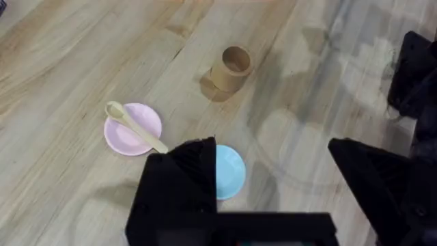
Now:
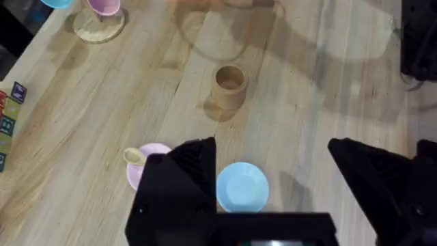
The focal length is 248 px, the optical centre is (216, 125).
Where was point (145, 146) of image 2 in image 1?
[131, 104]
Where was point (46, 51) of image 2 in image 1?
out of view
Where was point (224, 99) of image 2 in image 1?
[223, 79]
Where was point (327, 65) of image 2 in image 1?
[326, 75]
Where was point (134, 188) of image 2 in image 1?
[109, 146]
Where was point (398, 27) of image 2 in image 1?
[395, 60]
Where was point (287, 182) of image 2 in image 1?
[263, 175]
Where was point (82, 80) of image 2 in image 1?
[75, 15]
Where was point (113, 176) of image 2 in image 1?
[87, 126]
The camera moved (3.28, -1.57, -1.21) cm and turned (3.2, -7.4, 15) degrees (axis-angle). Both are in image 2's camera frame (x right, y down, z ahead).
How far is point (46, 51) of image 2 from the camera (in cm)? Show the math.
Match in image 1: out of view, so can't triangulate
Depth by eye ≈ 48.0 cm
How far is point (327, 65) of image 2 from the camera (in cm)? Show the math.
Match in image 1: (326, 75)
Lens distortion: small
Without the rotation = (326, 75) rotated by (-3.2, 7.4, -15) degrees = (348, 54)
Shift in x = 348 − 327 = 21 px
Pixels from centre = 348 − 216 = 132 px
Depth = (focal length × move right − pixels from centre × move ahead) / shift = (248 × 3.28 − 132 × (-1.21)) / 21 = (813.44 − (-159.72)) / 21 = 973.16 / 21 = 46.3 cm
